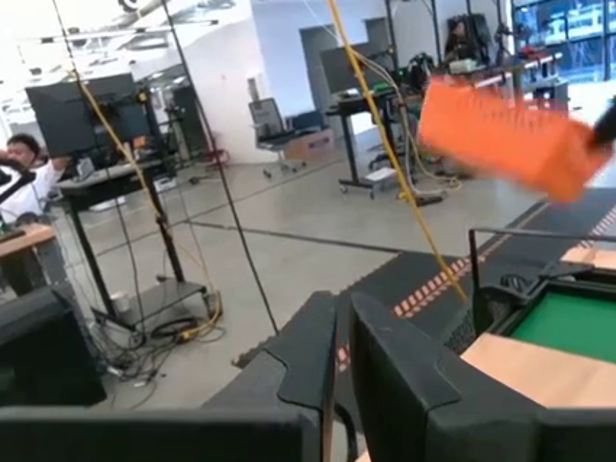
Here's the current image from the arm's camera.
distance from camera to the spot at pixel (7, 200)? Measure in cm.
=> 253.1 centimeters
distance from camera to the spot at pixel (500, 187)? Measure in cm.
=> 415.2 centimeters
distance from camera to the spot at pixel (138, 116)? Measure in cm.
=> 267.3 centimeters
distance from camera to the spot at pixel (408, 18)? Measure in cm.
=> 509.6 centimeters
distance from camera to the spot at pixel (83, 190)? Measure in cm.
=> 254.8 centimeters
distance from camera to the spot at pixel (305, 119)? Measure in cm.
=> 602.5 centimeters
